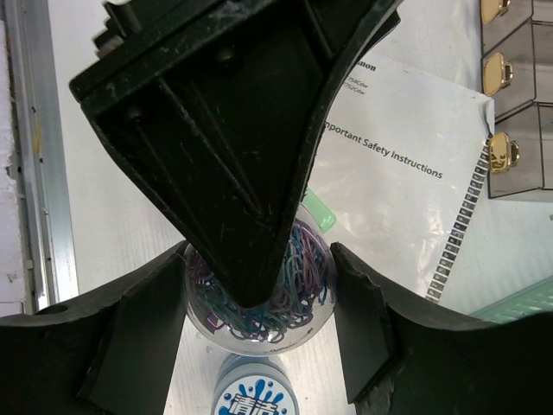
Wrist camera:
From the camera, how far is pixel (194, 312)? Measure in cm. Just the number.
12.5

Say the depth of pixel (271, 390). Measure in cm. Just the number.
24.3

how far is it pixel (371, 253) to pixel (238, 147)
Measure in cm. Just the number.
25.7

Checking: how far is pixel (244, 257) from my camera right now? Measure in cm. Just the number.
10.8

